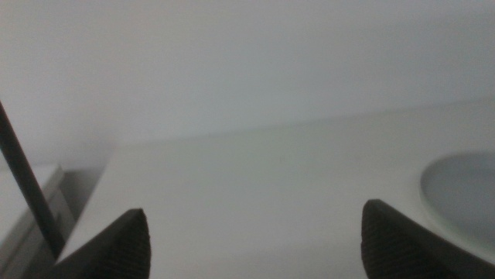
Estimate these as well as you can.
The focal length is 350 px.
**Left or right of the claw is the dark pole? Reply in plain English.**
The dark pole? left.

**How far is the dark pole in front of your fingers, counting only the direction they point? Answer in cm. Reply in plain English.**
23.3cm or so.

